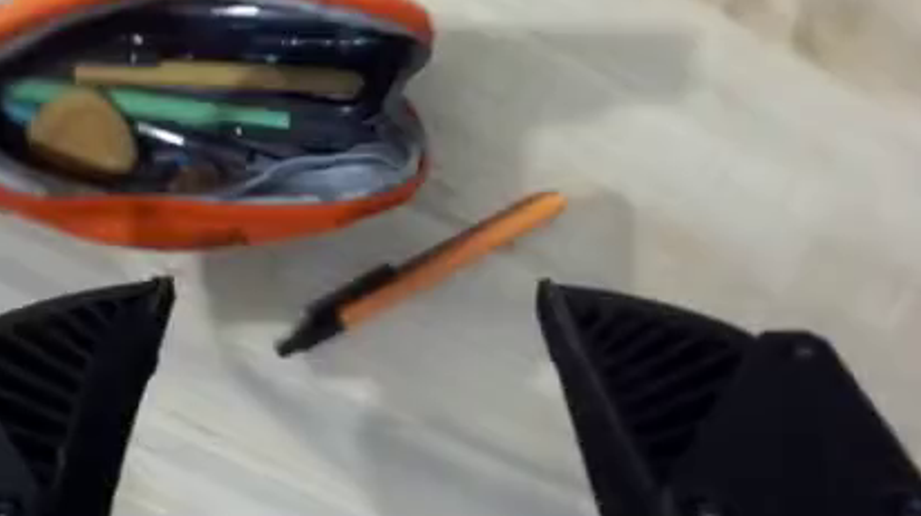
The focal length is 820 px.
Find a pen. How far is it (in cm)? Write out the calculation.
Location: (387, 284)
Edges: (277, 342), (561, 196)
Apparent span = √((561 − 277)² + (342 − 196)²) = 319 px
Real span ≈ 14.4 cm
Distance from the camera = focal length × real span ÷ apparent span = 820 × 14.4 ÷ 319 = 37.0 cm
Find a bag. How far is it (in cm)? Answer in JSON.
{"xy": [249, 56], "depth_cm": 32.3}
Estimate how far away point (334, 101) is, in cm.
32.7
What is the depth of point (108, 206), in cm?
27.4
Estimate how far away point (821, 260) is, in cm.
37.3
